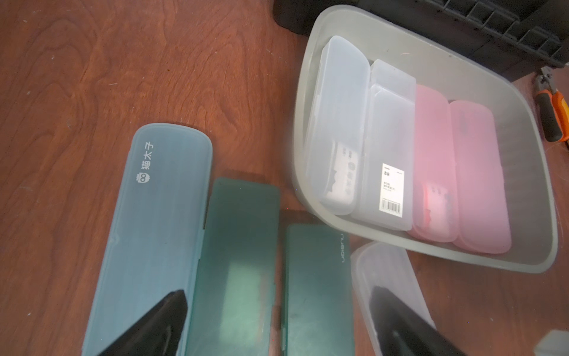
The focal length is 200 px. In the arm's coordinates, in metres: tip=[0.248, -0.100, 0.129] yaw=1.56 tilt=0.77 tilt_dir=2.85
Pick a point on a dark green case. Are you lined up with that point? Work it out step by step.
Dark green case: at (317, 292)
Going straight down, the gripper lands at: (253, 269)
Error right in the image: about 0.061 m
Error up in the image: about -0.021 m
Image right, in the arm's axes = (cos(yaw), sin(yaw)) = (cos(1.56), sin(1.56)) = (0.011, 1.000)
Image up, in the arm's axes = (-sin(yaw), cos(yaw)) = (-1.000, 0.011)
Move = error right * image right + error up * image up = 0.061 * (0.011, 1.000) + (-0.021) * (-1.000, 0.011) = (0.022, 0.061) m
Target = tip + move = (0.248, -0.100) + (0.022, 0.061) = (0.270, -0.039) m
Length of the move = sqrt(0.022^2 + 0.061^2) = 0.065 m
Lined up (within 0.02 m)? 0.065 >= 0.02, so no
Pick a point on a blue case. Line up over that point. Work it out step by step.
Blue case: at (160, 216)
Going straight down, the gripper lands at: (253, 269)
Error right in the image: about -0.086 m
Error up in the image: about 0.045 m
Image right, in the arm's axes = (cos(yaw), sin(yaw)) = (cos(1.56), sin(1.56)) = (0.011, 1.000)
Image up, in the arm's axes = (-sin(yaw), cos(yaw)) = (-1.000, 0.011)
Move = error right * image right + error up * image up = -0.086 * (0.011, 1.000) + 0.045 * (-1.000, 0.011) = (-0.046, -0.086) m
Target = tip + move = (0.248, -0.100) + (-0.046, -0.086) = (0.202, -0.186) m
Length of the move = sqrt((-0.046)^2 + (-0.086)^2) = 0.098 m
Already lined up (within 0.02 m)? 0.098 >= 0.02, so no
